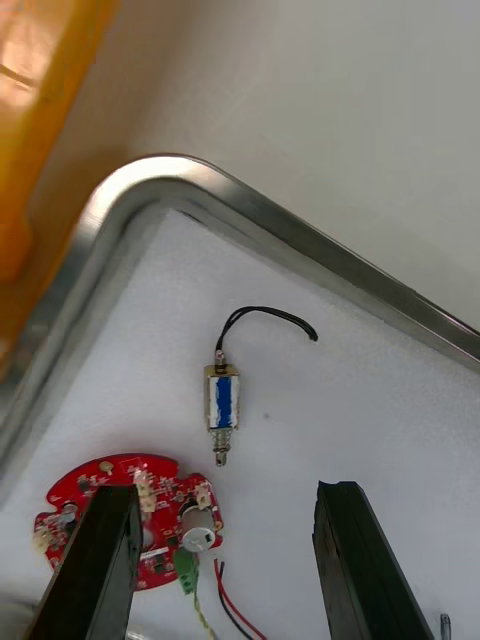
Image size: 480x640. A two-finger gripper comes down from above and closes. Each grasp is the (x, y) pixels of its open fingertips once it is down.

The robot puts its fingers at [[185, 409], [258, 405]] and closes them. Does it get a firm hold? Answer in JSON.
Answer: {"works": true}

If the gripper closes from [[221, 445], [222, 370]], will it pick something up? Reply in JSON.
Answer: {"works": false, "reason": "too_narrow"}

